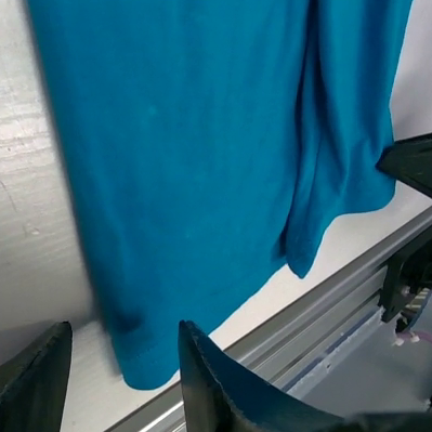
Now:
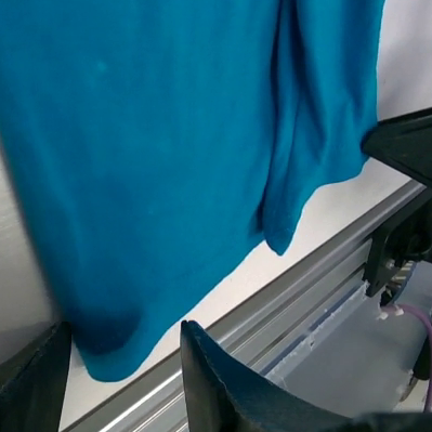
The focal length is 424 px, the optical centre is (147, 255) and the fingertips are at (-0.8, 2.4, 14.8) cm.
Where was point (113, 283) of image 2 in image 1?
[152, 299]
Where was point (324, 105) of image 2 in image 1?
[343, 142]
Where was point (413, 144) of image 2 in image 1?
[429, 163]
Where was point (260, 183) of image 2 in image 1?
[283, 213]
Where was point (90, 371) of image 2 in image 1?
[126, 380]
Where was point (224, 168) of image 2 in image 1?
[253, 197]
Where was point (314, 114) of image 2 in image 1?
[334, 150]
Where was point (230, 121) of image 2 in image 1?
[258, 156]
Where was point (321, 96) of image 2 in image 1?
[340, 134]
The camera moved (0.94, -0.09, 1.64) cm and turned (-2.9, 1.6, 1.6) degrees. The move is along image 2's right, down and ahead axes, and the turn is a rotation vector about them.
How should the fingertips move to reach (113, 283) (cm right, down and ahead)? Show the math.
In image 1: (152, 299)
Lens distortion: small
Without the rotation = (152, 299) rotated by (2.9, -1.6, -1.6) degrees = (141, 277)
Shift in x = 141 - 113 = 28 px
Pixels from centre = 141 - 147 = -6 px
Depth = (focal length × move right - pixels from centre × move ahead) / shift = (424 × 0.94 - (-6) × 1.64) / 28 = (398.56 - (-9.84)) / 28 = 408.4 / 28 = 14.6 cm
Right of the camera = (x - centre x) × depth / focal length = (113 - 147) × 14.6 / 424 = -1.2 cm
Down from the camera = (y - centre y) × depth / focal length = (283 - 255) × 14.6 / 424 = 1.0 cm
Offset = (right, down, depth) - fingertips = (-1.2, 1.0, 14.6) - (-0.8, 2.4, 14.8) = (-0.4, -1.4, -0.2) cm
Between the fingers? maybe
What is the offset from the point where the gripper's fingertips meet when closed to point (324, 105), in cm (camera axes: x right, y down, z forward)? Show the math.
In image 1: (343, 142)
Lens distortion: small
Without the rotation = (343, 142) rotated by (2.9, -1.6, -1.6) degrees = (328, 115)
Shift in y = 115 - 105 = 10 px
Pixels from centre = 115 - 255 = -140 px
Depth = (focal length × move down - pixels from centre × move ahead) / shift = (424 × (-0.09) - (-140) × 1.64) / 10 = (-38.16 - (-229.6)) / 10 = 191.44 / 10 = 19.1 cm
Right of the camera = (x - centre x) × depth / focal length = (324 - 147) × 19.1 / 424 = 8.0 cm
Down from the camera = (y - centre y) × depth / focal length = (105 - 255) × 19.1 / 424 = -6.8 cm
Offset = (right, down, depth) - fingertips = (8.0, -6.8, 19.1) - (-0.8, 2.4, 14.8) = (8.8, -9.2, 4.3) cm
Between the fingers? no
